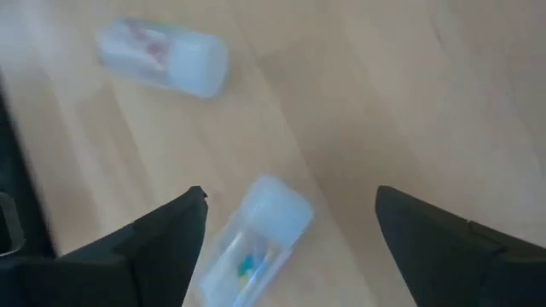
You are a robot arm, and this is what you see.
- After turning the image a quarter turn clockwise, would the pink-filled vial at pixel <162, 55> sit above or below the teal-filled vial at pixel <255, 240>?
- above
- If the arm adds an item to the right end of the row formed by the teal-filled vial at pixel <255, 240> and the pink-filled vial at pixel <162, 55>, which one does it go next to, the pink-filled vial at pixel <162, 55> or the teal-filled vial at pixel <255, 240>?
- the teal-filled vial
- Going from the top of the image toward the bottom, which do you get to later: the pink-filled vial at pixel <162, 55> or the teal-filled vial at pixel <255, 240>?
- the teal-filled vial
